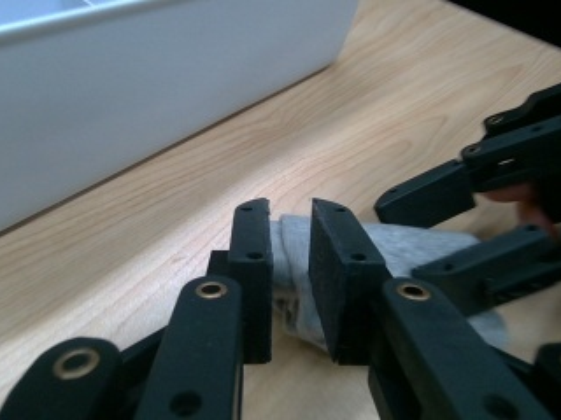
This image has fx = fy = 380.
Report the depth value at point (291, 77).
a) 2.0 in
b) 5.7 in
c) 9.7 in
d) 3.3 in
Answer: c
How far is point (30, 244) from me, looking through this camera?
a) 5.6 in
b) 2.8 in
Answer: a
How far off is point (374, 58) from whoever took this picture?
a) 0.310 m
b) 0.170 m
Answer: a
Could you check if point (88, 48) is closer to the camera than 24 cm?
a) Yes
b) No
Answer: a
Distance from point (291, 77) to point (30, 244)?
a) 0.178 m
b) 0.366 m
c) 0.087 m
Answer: a
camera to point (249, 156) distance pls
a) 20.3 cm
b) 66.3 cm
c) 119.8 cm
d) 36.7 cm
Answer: a
